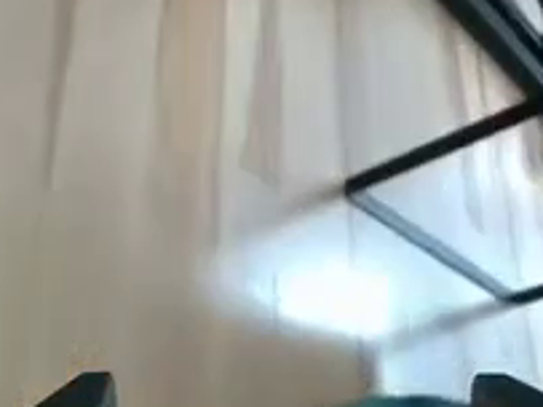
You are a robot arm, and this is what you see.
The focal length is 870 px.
The depth of pixel <538, 188> is 74.1 cm.
The depth of pixel <429, 105> is 61.6 cm.
The depth of pixel <9, 44> is 31.4 cm.
The depth of pixel <279, 306> is 38.9 cm.
The depth of pixel <263, 202> is 40.8 cm.
The depth of pixel <223, 164> is 39.3 cm.
